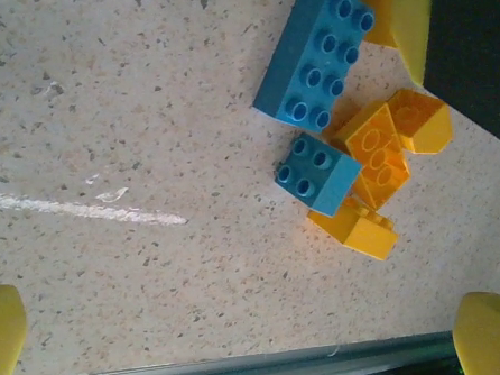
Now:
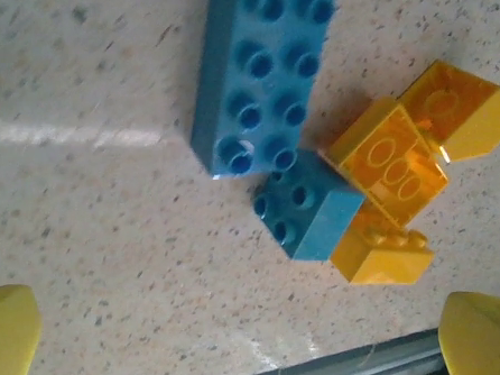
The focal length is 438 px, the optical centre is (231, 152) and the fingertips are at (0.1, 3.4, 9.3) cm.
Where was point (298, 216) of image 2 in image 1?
[317, 175]
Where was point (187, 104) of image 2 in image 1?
[250, 82]
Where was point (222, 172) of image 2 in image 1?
[286, 116]
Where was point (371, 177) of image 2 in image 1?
[363, 159]
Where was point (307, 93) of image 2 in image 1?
[344, 76]
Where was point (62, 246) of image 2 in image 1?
[142, 180]
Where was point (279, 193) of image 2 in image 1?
[299, 163]
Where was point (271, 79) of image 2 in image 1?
[330, 57]
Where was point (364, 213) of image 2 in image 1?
[354, 192]
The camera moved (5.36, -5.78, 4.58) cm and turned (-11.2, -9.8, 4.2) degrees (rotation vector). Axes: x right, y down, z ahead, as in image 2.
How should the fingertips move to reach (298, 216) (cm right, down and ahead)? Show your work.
Same point in image 1: (317, 175)
Lens distortion: small
Corrected for the turn = (317, 175) rotated by (11.2, 9.8, -4.2) degrees = (398, 78)
Parallax in y = 78 - 216 = -138 px
Pixels from centre = 78 - 152 = -74 px
Depth = (focal length * move down - pixels from centre * move ahead) / parallax = (438 * (-5.78) - (-74) * 4.58) / (-138) = (-2531.64 - (-338.92)) / (-138) = -2192.72 / (-138) = 15.9 cm
Right of the camera = (x - centre x) * depth / focal length = (298 - 231) * 15.9 / 438 = 2.4 cm
Down from the camera = (y - centre y) * depth / focal length = (216 - 152) * 15.9 / 438 = 2.3 cm
Offset = (right, down, depth) - fingertips = (2.4, 2.3, 15.9) - (0.1, 3.4, 9.3) = (2.3, -1.1, 6.6) cm
Between the fingers? no
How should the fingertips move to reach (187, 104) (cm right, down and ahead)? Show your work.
Same point in image 1: (250, 82)
Lens distortion: small
Corrected for the turn = (250, 82) rotated by (11.2, 9.8, -4.2) degrees = (321, -17)
Parallax in x = 321 - 187 = 134 px
Pixels from centre = 321 - 231 = 90 px
Depth = (focal length * move right - pixels from centre * move ahead) / parallax = (438 * 5.36 - 90 * 4.58) / 134 = (2347.68 - 412.2) / 134 = 1935.48 / 134 = 14.4 cm
Right of the camera = (x - centre x) * depth / focal length = (187 - 231) * 14.4 / 438 = -1.4 cm
Down from the camera = (y - centre y) * depth / focal length = (104 - 152) * 14.4 / 438 = -1.6 cm
Offset = (right, down, depth) - fingertips = (-1.4, -1.6, 14.4) - (0.1, 3.4, 9.3) = (-1.5, -5.0, 5.1) cm
Between the fingers? no
